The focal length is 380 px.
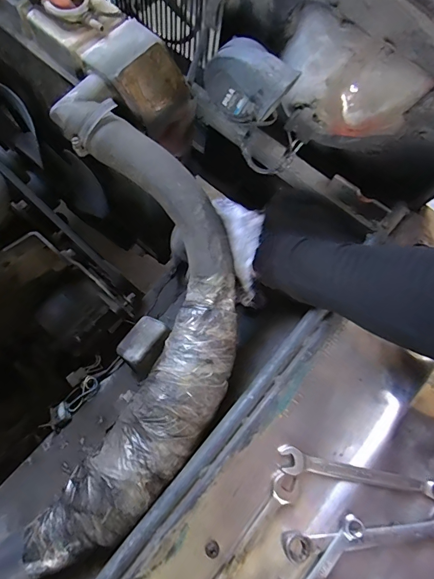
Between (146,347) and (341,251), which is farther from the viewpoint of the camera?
(146,347)

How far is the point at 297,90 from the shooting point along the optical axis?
40.8 centimetres

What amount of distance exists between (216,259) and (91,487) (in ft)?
0.843

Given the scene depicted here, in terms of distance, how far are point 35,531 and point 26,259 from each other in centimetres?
38.1

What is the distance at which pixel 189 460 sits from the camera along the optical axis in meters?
0.395

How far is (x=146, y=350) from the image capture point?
0.468 m

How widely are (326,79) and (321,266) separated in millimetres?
194

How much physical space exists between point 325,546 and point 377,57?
0.464 meters

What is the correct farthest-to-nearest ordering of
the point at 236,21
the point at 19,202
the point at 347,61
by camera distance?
the point at 19,202, the point at 236,21, the point at 347,61

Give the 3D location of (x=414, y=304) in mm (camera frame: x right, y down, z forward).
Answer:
(168, 10, 342)

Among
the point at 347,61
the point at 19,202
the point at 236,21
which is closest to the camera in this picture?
the point at 347,61

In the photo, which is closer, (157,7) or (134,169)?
(134,169)

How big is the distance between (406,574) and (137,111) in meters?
0.555

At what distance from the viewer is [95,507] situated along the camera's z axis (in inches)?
14.64

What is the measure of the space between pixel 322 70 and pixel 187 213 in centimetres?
20.4

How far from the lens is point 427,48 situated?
1.150 ft

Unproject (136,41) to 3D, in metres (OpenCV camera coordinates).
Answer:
(-0.093, -0.289, 0.404)

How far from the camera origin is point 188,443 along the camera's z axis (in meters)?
0.395

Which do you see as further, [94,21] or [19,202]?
[19,202]

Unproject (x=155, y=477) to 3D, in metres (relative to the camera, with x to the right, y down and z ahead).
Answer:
(-0.061, 0.177, 0.379)

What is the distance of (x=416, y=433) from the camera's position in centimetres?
42.0

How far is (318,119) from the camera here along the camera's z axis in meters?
0.411

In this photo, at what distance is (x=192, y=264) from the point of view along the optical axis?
0.422m
